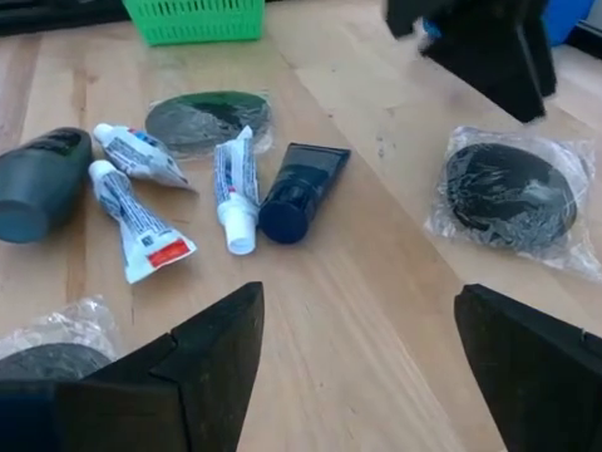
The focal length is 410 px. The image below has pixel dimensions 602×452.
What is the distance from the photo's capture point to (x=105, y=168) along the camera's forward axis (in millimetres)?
246

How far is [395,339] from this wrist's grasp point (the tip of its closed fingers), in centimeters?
9.3

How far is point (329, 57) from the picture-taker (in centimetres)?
40.6

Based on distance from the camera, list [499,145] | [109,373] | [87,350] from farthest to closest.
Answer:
[499,145]
[87,350]
[109,373]

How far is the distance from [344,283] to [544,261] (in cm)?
11.3

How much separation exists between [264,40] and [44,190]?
0.298 metres

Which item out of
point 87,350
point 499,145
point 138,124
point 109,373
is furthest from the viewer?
point 138,124

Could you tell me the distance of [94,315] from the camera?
203 millimetres

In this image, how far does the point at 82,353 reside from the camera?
182 millimetres

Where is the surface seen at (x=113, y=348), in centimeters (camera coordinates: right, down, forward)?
(-8.6, 5.6, 19.0)

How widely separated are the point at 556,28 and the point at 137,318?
0.451 metres

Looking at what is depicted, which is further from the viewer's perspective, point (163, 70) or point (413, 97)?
point (163, 70)

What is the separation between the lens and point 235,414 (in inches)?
3.25

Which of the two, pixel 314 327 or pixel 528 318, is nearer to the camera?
pixel 528 318

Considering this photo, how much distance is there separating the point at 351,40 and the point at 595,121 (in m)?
0.246

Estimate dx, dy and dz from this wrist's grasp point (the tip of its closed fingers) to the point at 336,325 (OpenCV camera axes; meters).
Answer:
(0.002, 0.029, 0.088)

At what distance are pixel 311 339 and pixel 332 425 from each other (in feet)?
0.130

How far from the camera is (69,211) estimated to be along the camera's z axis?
241 mm

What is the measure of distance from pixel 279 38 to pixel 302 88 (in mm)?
118

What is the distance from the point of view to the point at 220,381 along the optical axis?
0.074 m

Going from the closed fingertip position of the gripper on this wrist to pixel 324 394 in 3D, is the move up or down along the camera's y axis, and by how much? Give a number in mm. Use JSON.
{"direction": "down", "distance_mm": 53}

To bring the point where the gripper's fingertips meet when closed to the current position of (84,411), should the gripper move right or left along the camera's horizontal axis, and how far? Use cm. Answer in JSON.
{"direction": "left", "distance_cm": 3.6}

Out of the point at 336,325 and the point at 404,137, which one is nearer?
the point at 336,325

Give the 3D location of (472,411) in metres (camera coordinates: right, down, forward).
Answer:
(0.072, 0.077, 0.166)

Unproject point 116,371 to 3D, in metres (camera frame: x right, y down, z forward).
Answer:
(-0.028, 0.022, 0.062)

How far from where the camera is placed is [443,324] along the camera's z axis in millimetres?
194

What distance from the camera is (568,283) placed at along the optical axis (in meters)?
0.209
